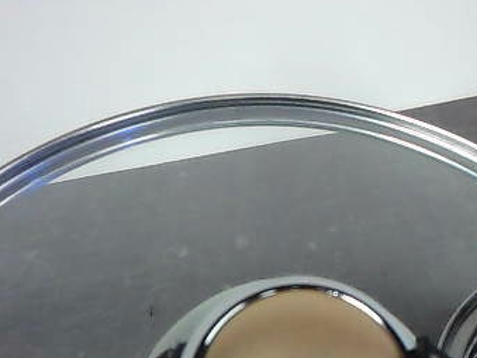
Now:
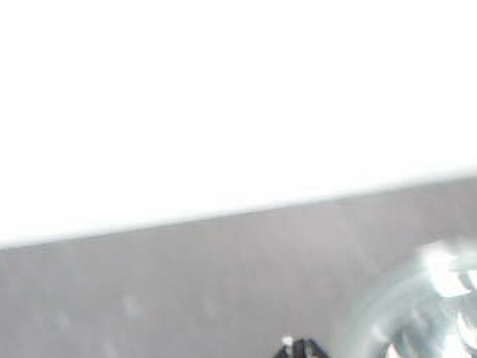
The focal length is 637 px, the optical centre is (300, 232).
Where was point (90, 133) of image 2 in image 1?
[203, 75]
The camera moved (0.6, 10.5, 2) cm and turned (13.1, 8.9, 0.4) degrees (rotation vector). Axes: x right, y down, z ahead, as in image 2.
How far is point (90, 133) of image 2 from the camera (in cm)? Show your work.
Match in image 1: (203, 75)
Lens distortion: small
With the camera's turn undone = (203, 75) rotated by (-13.1, -8.9, -0.4) degrees = (102, 222)
Disparity in y = 222 − 133 = 89 px
Pixels from centre = 222 − 232 = -10 px
Depth = (focal length × move down − pixels from centre × move ahead) / disparity = (637 × 10.5 − (-10) × 2) / 89 = (6688.5 − (-20)) / 89 = 6708.5 / 89 = 75.4 cm
